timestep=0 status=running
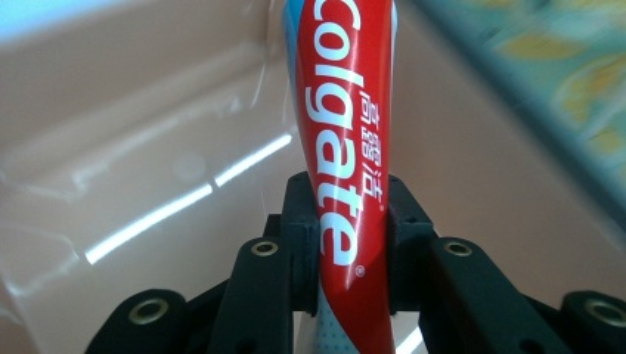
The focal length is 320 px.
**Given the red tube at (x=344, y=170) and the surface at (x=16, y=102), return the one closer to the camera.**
the red tube at (x=344, y=170)

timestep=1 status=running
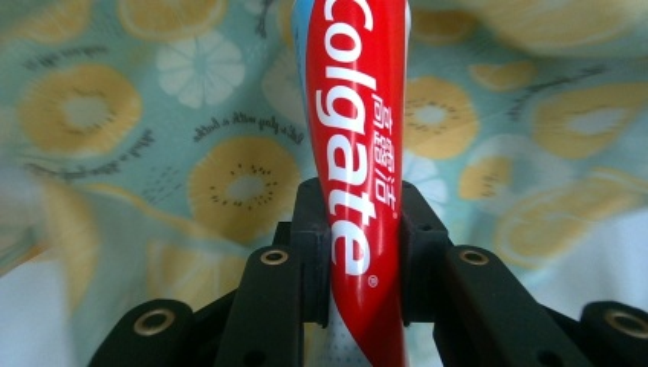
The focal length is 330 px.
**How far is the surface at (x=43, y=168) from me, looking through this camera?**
5.4 inches

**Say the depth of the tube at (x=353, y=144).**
3.0 inches

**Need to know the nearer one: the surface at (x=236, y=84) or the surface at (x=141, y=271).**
the surface at (x=141, y=271)

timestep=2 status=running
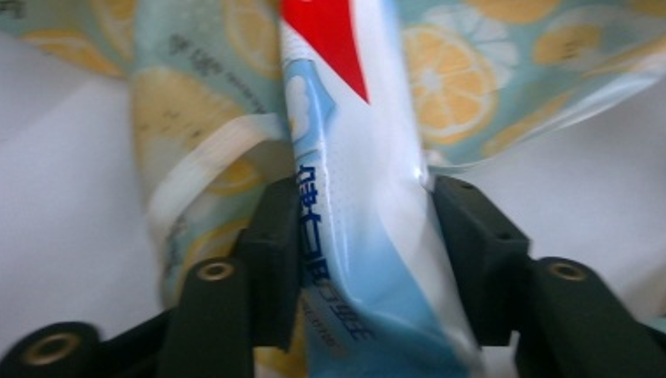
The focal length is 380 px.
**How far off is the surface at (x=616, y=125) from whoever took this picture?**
5.7 inches

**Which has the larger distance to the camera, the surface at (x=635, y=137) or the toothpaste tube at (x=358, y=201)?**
the surface at (x=635, y=137)

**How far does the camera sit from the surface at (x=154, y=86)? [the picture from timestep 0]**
6.8 inches

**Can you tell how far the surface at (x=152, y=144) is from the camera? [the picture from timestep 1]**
5.7 inches

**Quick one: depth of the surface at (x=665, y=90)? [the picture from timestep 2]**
6.0 inches

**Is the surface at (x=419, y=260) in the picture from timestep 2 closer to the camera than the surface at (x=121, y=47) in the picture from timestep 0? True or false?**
true

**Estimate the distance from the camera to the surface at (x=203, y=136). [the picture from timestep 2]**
4.0 inches

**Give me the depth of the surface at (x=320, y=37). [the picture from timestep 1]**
2.9 inches

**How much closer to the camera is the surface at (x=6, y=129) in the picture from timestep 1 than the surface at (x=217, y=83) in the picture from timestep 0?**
1.8 inches

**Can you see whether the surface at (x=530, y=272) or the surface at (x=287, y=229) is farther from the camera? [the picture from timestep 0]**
the surface at (x=530, y=272)

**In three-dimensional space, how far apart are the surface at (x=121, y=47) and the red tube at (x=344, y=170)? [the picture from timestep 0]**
5.1 inches

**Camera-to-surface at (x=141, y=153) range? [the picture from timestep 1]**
5.6 inches

